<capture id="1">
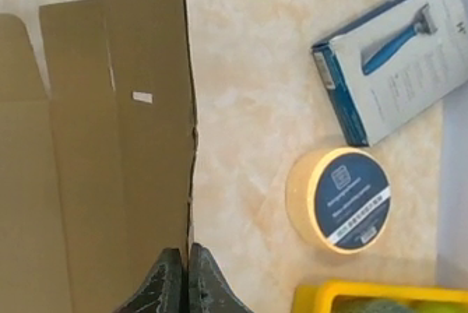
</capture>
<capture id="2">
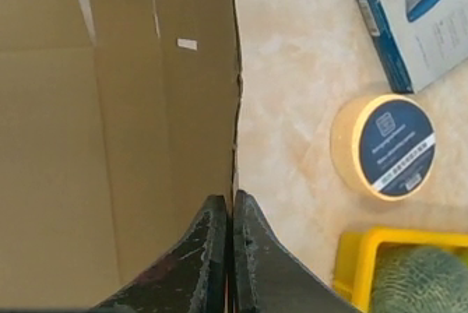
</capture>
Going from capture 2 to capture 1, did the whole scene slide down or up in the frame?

Down

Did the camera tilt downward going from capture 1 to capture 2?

Yes

